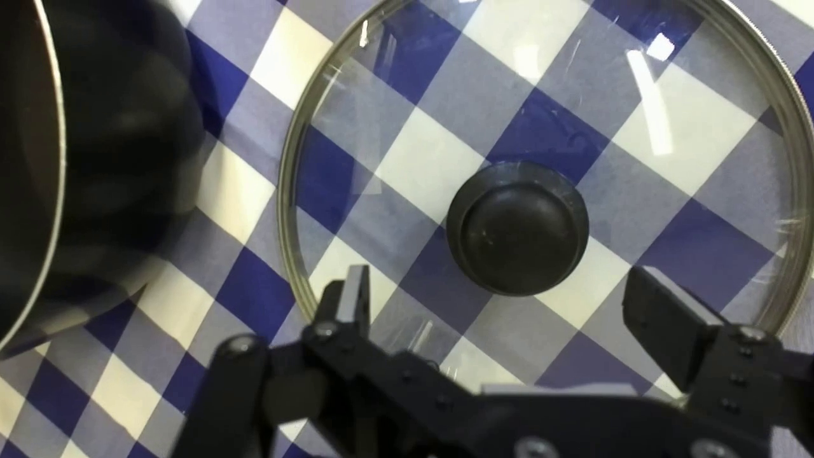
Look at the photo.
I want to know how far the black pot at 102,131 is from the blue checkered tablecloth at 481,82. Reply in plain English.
Measured in 3D, the distance from the black pot at 102,131 to the blue checkered tablecloth at 481,82 is 164 millimeters.
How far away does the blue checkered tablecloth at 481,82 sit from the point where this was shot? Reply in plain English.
The estimated depth of the blue checkered tablecloth at 481,82 from the camera is 228 millimeters.
